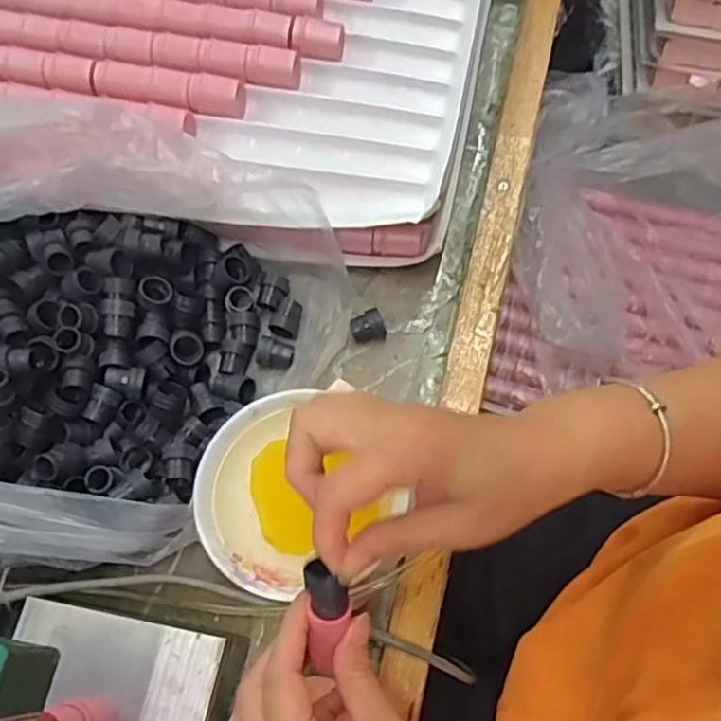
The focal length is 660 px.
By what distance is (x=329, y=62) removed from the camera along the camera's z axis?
0.514 m

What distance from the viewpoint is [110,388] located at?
0.443m

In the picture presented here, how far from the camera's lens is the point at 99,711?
0.342 m

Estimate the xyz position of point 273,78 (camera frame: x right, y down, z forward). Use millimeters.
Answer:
(-59, -192, 505)

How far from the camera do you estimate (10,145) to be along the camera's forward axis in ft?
1.325

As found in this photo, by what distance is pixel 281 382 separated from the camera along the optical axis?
1.543 feet

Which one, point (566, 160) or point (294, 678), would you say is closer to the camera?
point (294, 678)

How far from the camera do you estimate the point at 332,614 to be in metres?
0.287

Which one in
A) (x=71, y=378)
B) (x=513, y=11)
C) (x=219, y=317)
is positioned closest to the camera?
(x=71, y=378)

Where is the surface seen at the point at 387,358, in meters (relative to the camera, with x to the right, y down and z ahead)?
(0.021, 0.002, 0.479)

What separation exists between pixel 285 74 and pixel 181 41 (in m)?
0.079

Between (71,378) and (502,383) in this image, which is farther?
(502,383)

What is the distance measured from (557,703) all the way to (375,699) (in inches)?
6.11

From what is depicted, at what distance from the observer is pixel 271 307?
1.607 feet

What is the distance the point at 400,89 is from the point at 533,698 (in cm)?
42.6

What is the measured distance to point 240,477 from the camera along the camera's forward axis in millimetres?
429

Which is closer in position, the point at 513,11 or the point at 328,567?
the point at 328,567

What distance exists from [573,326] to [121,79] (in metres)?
0.442

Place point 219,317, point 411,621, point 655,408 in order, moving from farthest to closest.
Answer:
point 219,317 > point 411,621 > point 655,408

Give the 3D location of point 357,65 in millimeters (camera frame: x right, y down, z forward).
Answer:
(0, -207, 518)

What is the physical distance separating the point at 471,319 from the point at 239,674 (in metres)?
0.278

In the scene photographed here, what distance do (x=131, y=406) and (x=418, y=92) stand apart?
299mm

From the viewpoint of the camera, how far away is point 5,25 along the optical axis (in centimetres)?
53.3
